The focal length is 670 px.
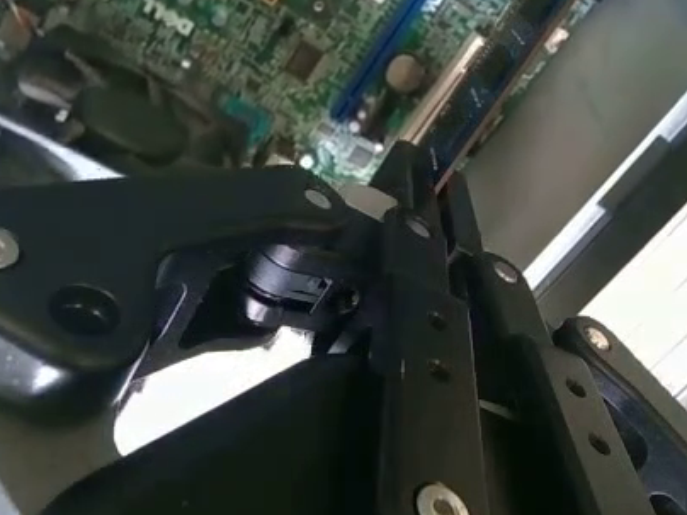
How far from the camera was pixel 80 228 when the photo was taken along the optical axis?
8.3cm

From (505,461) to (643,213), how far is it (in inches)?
6.80

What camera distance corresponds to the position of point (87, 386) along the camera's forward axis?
2.74 inches

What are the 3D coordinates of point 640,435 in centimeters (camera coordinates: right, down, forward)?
(4.4, 2.7, 9.9)

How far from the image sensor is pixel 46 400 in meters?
0.07

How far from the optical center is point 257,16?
0.34 metres

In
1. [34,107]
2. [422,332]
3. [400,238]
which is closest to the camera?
[422,332]

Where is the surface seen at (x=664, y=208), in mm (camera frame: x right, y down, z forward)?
(112, -17, 225)

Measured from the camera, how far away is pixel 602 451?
80mm

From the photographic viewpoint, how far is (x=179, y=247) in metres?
0.09

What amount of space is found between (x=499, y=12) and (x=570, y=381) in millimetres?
292

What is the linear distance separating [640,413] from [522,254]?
207 mm

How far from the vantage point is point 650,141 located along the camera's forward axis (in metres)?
0.22

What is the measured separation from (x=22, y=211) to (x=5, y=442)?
27 millimetres

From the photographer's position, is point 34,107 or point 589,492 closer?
point 589,492

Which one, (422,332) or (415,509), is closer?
(415,509)

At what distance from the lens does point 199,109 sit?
0.31 meters

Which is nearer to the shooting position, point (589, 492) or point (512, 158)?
point (589, 492)

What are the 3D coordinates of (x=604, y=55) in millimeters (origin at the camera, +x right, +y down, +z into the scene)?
(126, -98, 310)

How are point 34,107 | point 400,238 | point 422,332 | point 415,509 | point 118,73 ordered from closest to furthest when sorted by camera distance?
point 415,509
point 422,332
point 400,238
point 34,107
point 118,73

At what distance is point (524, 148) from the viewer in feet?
1.12
